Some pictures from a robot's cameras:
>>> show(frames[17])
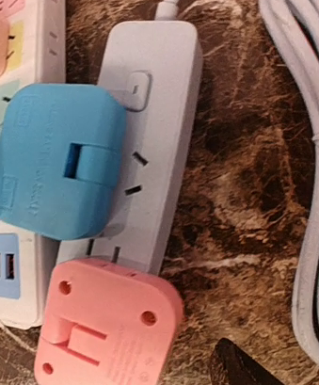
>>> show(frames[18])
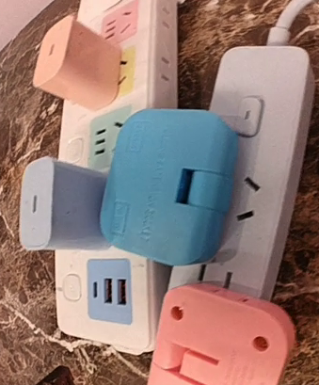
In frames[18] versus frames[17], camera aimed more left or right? left
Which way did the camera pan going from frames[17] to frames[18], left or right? left
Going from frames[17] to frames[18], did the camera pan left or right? left
